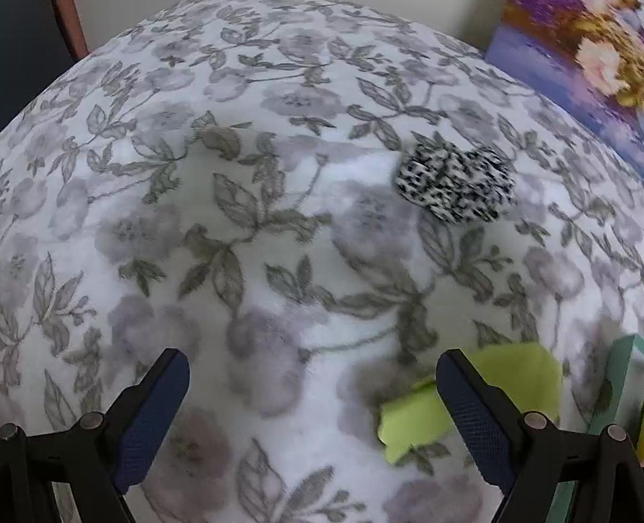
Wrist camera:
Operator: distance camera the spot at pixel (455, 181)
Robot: 207 millimeters
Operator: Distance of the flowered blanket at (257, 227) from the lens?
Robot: 216 millimeters
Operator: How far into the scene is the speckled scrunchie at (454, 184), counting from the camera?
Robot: 210 millimeters
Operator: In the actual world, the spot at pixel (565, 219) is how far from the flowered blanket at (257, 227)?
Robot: 270 millimeters
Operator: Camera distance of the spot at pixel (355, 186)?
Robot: 235 millimeters
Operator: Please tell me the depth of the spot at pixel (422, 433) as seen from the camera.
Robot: 152 millimeters
